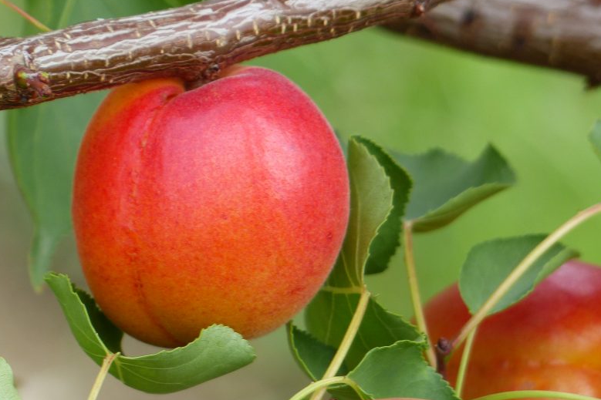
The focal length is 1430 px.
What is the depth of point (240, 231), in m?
0.252
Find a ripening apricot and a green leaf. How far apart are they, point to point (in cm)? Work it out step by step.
Ripening apricot: pixel (207, 204), depth ≈ 25.1 cm
Green leaf: pixel (151, 366), depth ≈ 25.2 cm
Offset in the image plane ≈ 3.0 cm
Depth offset = 25.2 - 25.1 = 0.1 cm
Distance = √(offset in the image plane² + depth offset²) = √(3.0² + 0.1²) = 3.0 cm
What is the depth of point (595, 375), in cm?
32.3
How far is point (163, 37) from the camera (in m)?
0.261
